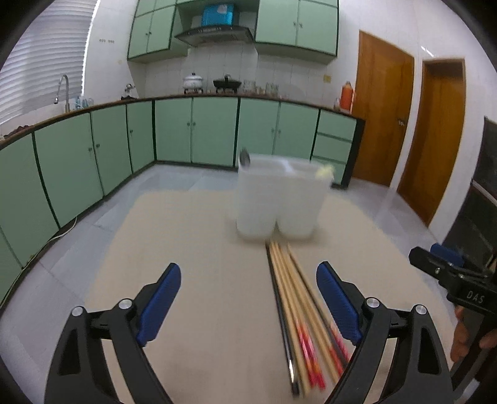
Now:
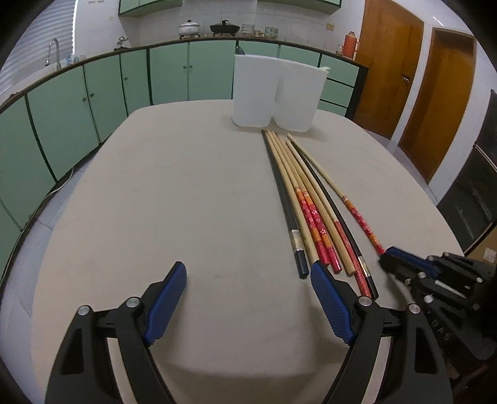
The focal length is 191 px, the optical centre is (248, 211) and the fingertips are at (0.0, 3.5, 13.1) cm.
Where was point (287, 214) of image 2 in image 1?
[286, 345]
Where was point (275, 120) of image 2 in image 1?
[278, 224]
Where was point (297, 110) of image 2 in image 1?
[299, 220]
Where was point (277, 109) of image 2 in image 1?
[280, 215]
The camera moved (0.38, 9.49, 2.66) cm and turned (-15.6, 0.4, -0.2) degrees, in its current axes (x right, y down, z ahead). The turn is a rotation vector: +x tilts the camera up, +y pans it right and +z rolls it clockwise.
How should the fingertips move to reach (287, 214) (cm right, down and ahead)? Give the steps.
In image 1: (286, 345)
Lens distortion: too large to triangulate
Depth by eye ≈ 16.9 cm
Right of the camera = (x − centre x) × depth ÷ focal length = (287 − 248) × 16.9 ÷ 191 = 3.5 cm
Down from the camera = (y − centre y) × depth ÷ focal length = (214 − 211) × 16.9 ÷ 191 = 0.3 cm
From the fingertips = (right, down, depth) − fingertips = (3.5, 0.3, 16.9) − (0.0, 3.5, 13.1) = (3.5, -3.2, 3.8) cm
Between the fingers? no
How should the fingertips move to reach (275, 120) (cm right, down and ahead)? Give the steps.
In image 1: (278, 224)
Lens distortion: too large to triangulate
Depth by eye ≈ 30.8 cm
Right of the camera ≈ 4.8 cm
Down from the camera ≈ -16.1 cm
From the fingertips = (right, down, depth) − fingertips = (4.8, -16.1, 30.8) − (0.0, 3.5, 13.1) = (4.8, -19.6, 17.7) cm
Between the fingers? no
